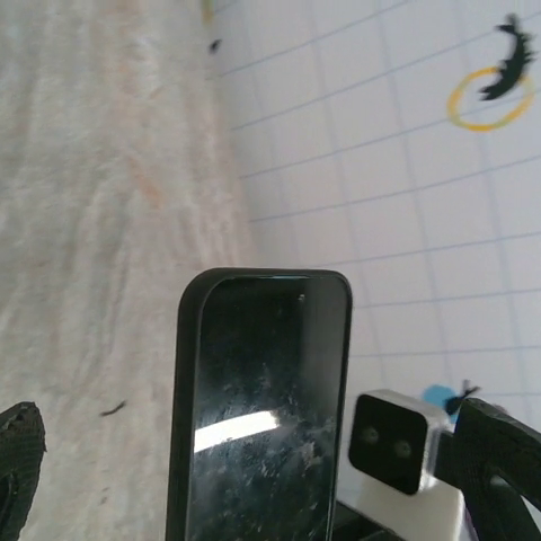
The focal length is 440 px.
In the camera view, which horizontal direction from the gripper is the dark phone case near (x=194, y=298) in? Left.
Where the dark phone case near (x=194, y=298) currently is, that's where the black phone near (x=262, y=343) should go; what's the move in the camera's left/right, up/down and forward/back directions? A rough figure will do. Left by 2 cm, up by 1 cm and back by 1 cm.
